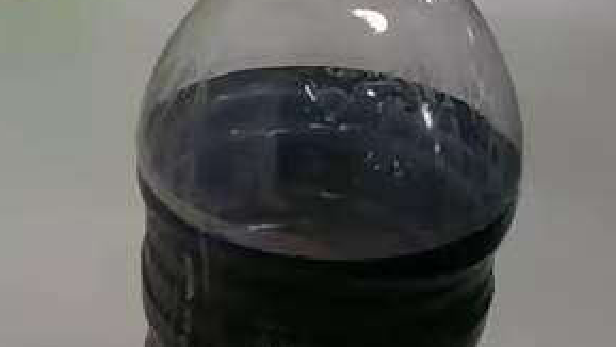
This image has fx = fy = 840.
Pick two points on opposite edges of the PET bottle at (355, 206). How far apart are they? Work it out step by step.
Actual span ≈ 6.3 cm
Opposite edges: (146, 206), (514, 206)
Apparent span = 514 - 146 = 368 px
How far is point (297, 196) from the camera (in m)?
0.128
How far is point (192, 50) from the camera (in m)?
0.140
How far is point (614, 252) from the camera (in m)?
0.317
